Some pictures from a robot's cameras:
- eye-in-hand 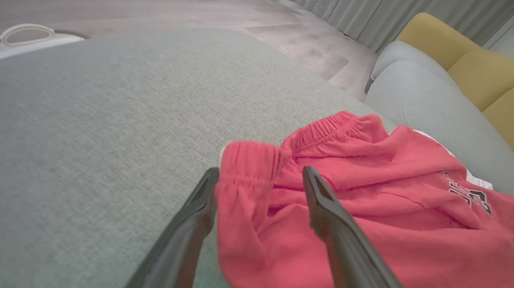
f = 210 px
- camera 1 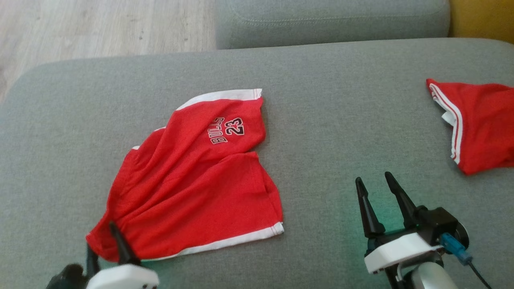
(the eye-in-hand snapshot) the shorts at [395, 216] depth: 152 mm.
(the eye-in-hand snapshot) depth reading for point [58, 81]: 175 mm.
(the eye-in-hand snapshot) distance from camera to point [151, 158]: 150 mm.
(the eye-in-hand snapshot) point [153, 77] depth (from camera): 214 mm.
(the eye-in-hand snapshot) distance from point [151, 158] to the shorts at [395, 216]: 184 mm.
